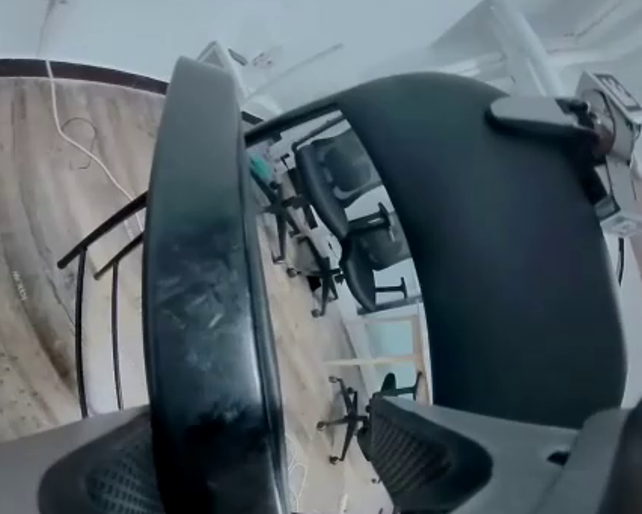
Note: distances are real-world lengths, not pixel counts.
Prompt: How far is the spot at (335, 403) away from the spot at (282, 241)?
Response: 1.39m.

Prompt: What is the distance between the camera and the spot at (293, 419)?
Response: 1.13m.

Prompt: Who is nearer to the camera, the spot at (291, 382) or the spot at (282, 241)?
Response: The spot at (291, 382).

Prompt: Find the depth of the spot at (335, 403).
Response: 1.67m.

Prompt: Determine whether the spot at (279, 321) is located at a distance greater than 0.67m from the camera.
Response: Yes.

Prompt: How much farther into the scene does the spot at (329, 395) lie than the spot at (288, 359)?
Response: 0.33m.

